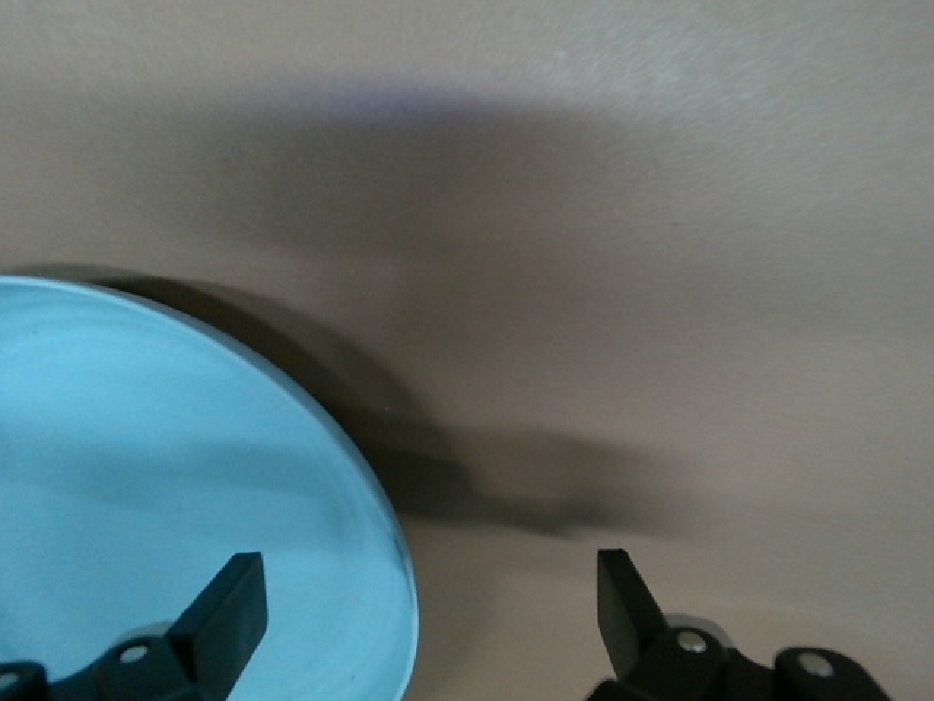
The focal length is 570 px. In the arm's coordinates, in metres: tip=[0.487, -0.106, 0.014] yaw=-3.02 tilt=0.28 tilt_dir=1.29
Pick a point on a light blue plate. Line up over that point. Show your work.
Light blue plate: pixel (164, 453)
Going straight down, the gripper lands at: (442, 518)
Offset right in the image ≈ -0.087 m
Offset up in the image ≈ 0.023 m
Image right, in the arm's axes = (cos(yaw), sin(yaw)) = (cos(-3.02), sin(-3.02)) = (-0.993, -0.121)
Image up, in the arm's axes = (-sin(yaw), cos(yaw)) = (0.121, -0.993)
Move = offset right · image right + offset up · image up = -0.087 · (-0.993, -0.121) + 0.023 · (0.121, -0.993) = (0.089, -0.012) m
Target = tip + move = (0.487, -0.106) + (0.089, -0.012) = (0.576, -0.118) m
Distance to move = √(0.089² + (-0.012)²) = 0.090 m
Already lined up (within 0.02 m)? 0.090 ≥ 0.02, so no
